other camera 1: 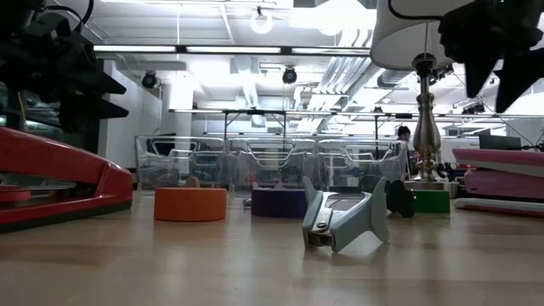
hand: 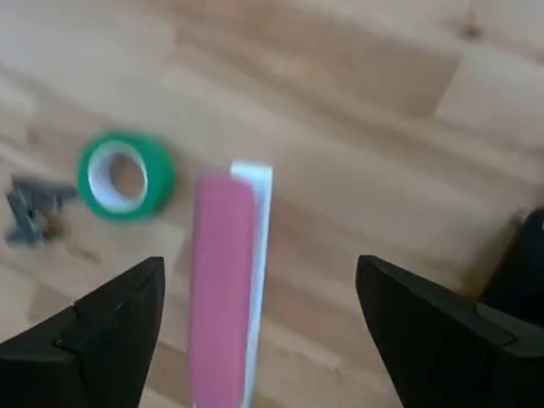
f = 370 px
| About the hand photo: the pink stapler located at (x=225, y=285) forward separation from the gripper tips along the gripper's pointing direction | 6.7 centimetres. |
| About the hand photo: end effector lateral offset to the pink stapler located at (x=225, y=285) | 1.4 centimetres left. |
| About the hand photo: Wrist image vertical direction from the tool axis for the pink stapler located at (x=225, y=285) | Down. |
